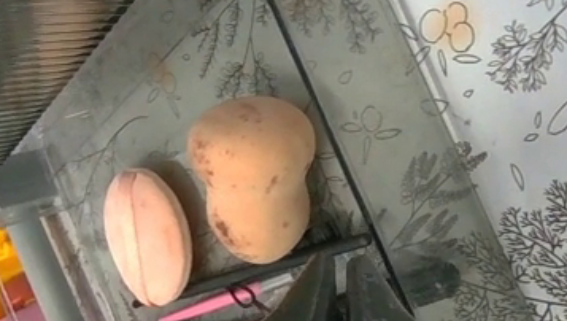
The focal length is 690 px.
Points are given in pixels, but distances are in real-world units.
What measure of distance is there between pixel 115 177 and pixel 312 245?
0.366 feet

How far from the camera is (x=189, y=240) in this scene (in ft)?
0.911

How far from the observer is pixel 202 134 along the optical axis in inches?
8.18

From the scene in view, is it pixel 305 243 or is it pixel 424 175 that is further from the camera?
pixel 305 243

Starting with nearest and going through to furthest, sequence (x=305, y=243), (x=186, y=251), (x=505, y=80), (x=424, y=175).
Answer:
(x=505, y=80)
(x=424, y=175)
(x=305, y=243)
(x=186, y=251)

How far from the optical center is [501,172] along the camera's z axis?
7.28 inches

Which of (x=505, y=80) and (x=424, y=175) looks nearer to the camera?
(x=505, y=80)

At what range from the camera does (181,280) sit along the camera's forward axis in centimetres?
28.1

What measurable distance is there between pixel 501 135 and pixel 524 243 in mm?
31

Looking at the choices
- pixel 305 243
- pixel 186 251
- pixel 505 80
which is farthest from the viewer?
pixel 186 251

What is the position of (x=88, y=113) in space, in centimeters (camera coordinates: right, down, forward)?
(-9.3, -2.2, 34.0)

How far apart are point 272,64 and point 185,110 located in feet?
0.189

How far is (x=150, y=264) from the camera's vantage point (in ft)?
0.948

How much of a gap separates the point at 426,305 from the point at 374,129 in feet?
0.187

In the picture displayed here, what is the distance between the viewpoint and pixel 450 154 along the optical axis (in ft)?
0.632

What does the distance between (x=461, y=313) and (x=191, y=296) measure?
132 mm

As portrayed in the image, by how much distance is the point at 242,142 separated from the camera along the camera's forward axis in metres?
0.201

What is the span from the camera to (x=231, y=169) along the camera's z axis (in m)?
0.202

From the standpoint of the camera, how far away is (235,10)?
24.9 centimetres

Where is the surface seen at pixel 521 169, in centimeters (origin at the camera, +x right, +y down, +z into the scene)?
(6.4, 0.2, 18.0)

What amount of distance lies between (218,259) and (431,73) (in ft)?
0.437

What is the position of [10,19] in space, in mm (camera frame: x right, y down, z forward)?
(-67, -34, 176)
